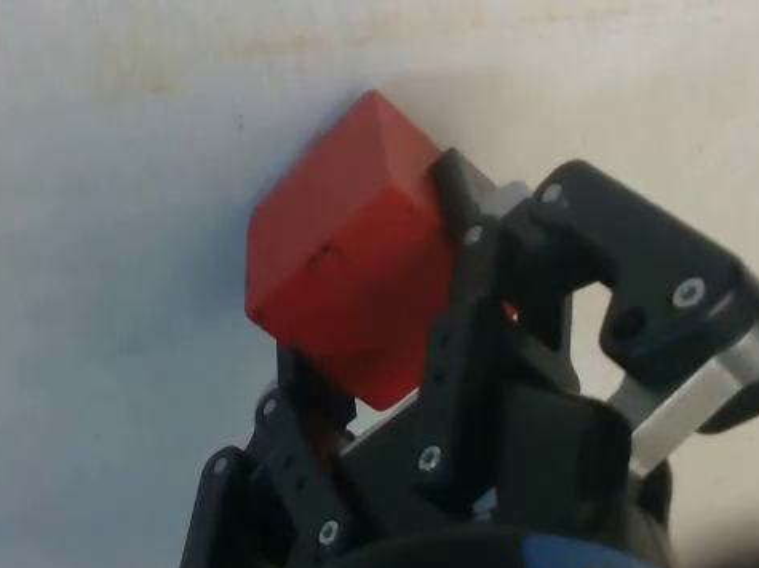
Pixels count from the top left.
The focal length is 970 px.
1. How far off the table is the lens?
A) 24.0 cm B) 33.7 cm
A)
